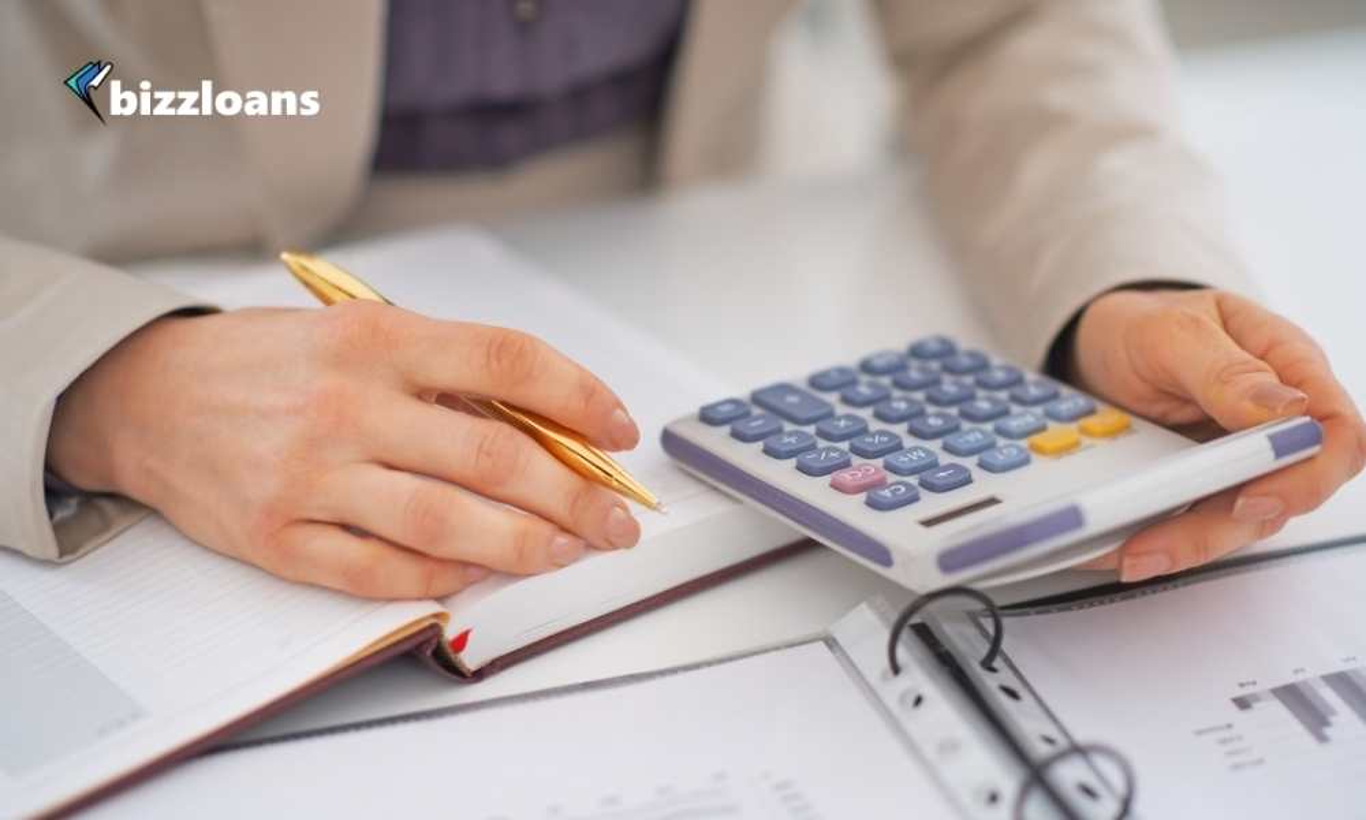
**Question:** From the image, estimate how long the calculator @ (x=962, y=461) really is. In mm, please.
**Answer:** about 190 millimetres

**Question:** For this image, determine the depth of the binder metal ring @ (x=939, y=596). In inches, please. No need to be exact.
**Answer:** about 23 inches

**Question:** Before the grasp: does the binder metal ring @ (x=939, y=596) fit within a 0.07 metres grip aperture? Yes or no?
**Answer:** yes

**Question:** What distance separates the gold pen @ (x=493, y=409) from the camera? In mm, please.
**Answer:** about 635 millimetres

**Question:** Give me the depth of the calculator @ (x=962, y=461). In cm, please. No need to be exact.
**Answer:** about 63 centimetres

